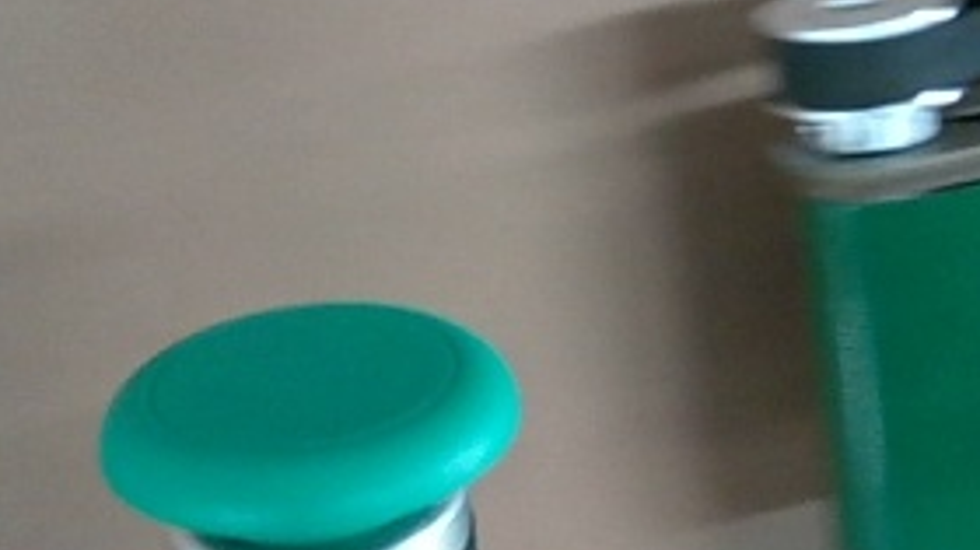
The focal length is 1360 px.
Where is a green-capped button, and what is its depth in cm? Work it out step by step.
Position in the image: (316, 422)
Endpoints: (104, 452), (518, 400)
Span in pixels = √((518 - 104)² + (452 - 400)²) = 417 px
Physical span ≈ 3.8 cm
Depth = focal length × physical span / span in pixels = 1360 × 3.8 / 417 = 12.4 cm
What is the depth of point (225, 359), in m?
0.13
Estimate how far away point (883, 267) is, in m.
0.21
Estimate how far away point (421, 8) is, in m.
0.26
